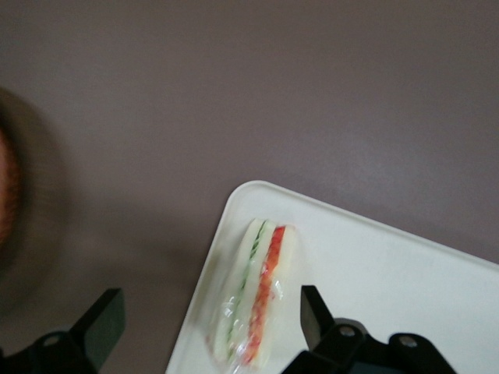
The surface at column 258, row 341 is 2.3 centimetres above the table.
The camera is 33.4 centimetres above the table.
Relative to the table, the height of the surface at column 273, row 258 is 1.8 centimetres.
